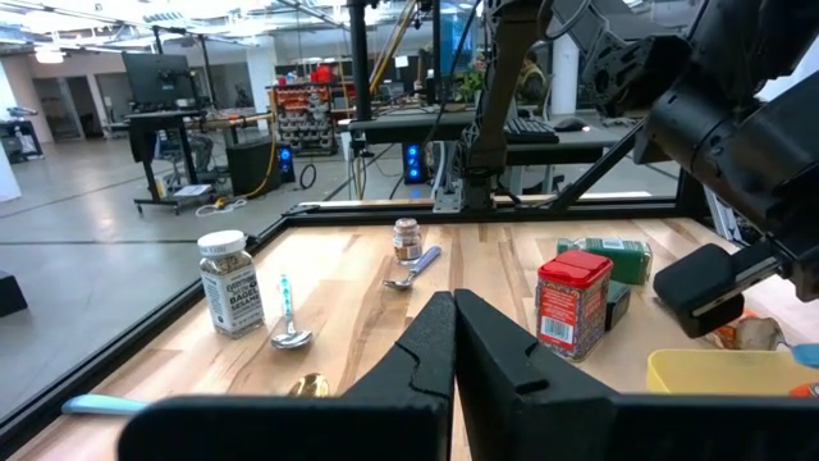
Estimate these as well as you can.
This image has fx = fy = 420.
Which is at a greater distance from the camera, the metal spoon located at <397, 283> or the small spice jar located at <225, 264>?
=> The metal spoon
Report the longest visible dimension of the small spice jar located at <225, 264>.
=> About 11.4 cm
